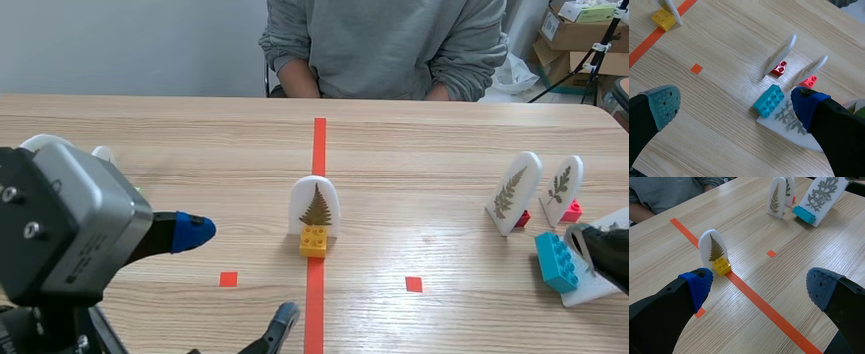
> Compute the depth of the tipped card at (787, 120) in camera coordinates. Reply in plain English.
The tipped card at (787, 120) lies at roughly 261 mm from the camera.
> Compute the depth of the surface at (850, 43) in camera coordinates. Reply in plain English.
The surface at (850, 43) lies at roughly 410 mm from the camera.
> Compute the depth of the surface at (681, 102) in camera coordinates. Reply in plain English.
The surface at (681, 102) lies at roughly 290 mm from the camera.
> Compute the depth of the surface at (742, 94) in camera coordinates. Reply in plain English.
The surface at (742, 94) lies at roughly 317 mm from the camera.
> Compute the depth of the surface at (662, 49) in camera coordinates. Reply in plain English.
The surface at (662, 49) lies at roughly 308 mm from the camera.
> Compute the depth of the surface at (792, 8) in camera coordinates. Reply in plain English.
The surface at (792, 8) lies at roughly 403 mm from the camera.
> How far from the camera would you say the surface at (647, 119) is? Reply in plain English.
From the lens, the surface at (647, 119) is about 82 mm away.
